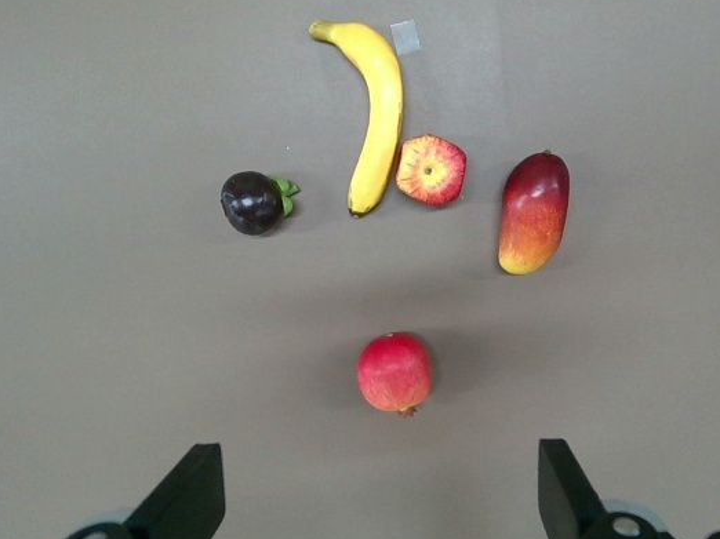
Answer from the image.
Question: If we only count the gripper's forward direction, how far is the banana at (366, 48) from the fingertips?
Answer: about 356mm

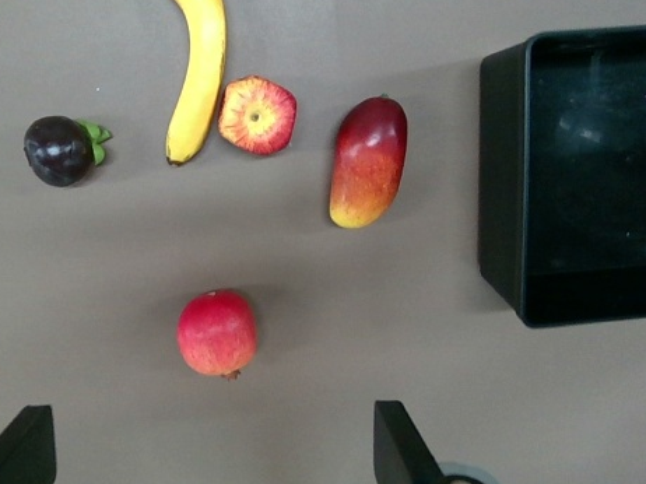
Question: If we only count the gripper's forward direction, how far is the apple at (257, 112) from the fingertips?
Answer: about 302mm

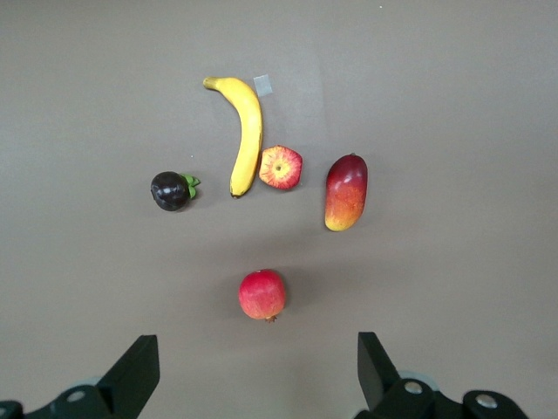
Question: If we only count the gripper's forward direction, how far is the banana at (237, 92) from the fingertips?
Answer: about 365mm

